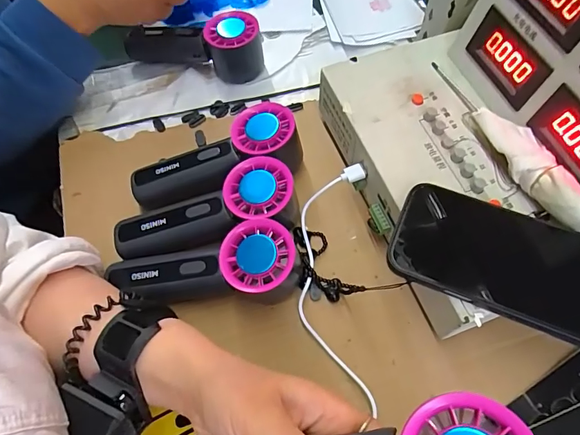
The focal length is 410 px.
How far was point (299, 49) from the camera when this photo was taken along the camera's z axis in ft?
1.580

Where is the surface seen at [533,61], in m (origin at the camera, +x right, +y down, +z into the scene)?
(0.184, -0.118, 0.309)

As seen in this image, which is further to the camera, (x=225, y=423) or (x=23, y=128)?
(x=23, y=128)

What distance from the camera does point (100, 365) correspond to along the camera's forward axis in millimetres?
269

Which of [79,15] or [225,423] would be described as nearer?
[225,423]

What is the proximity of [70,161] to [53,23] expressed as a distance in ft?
0.417

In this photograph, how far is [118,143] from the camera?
0.434 m

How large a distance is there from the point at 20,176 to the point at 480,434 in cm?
47.9

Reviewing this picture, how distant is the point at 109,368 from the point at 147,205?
0.155m

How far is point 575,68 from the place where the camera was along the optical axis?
27.9 centimetres

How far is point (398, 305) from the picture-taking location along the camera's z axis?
32.7 centimetres

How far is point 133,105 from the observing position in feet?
1.494

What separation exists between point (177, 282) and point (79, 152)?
20.3 cm

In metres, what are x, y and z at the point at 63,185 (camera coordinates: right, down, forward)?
(-0.224, -0.032, 0.414)

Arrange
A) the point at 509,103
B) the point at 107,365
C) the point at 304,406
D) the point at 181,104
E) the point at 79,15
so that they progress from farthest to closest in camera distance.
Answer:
the point at 181,104 > the point at 79,15 > the point at 509,103 > the point at 107,365 > the point at 304,406

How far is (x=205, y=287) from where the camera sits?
32.5cm

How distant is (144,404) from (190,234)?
0.131 m

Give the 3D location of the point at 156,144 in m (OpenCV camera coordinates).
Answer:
(-0.137, -0.075, 0.430)

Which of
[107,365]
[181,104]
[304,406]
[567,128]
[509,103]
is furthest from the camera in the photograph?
[181,104]

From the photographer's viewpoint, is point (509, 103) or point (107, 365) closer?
point (107, 365)

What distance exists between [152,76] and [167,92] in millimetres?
39

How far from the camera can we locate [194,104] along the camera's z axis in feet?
1.455

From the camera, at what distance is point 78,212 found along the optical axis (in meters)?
0.406
